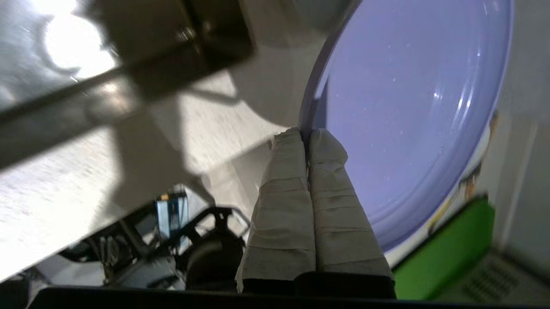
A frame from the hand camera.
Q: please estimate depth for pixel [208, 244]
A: The depth is 390 mm.
